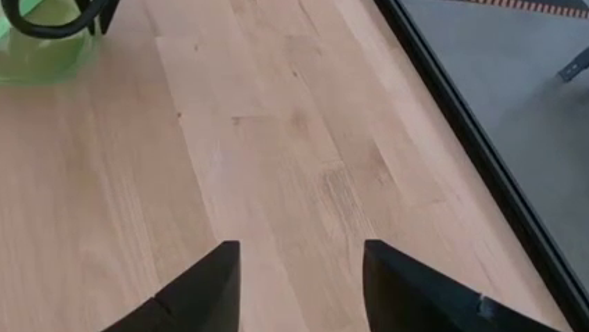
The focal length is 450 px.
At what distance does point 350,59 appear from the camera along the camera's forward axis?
1.660 ft

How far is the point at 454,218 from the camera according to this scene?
1.427 feet

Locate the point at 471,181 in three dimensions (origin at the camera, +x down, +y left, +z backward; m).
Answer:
(0.016, -0.178, -0.474)

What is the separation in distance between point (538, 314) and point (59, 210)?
40.5cm

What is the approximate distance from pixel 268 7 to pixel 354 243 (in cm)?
27.9

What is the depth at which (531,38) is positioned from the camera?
8.873 ft

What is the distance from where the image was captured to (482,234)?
0.44m

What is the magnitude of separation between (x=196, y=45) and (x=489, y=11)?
2668 millimetres

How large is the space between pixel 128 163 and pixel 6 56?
0.13m

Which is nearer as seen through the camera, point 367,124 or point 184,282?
point 184,282

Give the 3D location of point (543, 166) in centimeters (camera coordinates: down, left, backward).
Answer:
(0.3, -110.2, -210.0)

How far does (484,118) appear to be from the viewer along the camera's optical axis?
211.2 centimetres

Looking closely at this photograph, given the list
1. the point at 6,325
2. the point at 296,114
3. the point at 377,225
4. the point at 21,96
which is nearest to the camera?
the point at 6,325

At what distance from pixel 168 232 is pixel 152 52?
0.580 ft

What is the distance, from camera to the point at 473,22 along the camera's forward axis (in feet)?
8.34

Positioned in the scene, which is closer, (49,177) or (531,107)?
(49,177)

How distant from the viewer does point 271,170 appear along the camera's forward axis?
0.38m

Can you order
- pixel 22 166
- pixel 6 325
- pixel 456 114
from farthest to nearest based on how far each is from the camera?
1. pixel 456 114
2. pixel 22 166
3. pixel 6 325

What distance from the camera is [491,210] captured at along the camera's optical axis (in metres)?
0.46

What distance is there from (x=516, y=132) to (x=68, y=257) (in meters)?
2.21

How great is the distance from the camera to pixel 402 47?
557mm

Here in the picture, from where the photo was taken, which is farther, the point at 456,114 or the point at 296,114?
the point at 456,114

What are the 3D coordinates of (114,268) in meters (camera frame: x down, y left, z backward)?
(0.068, 0.118, -0.285)
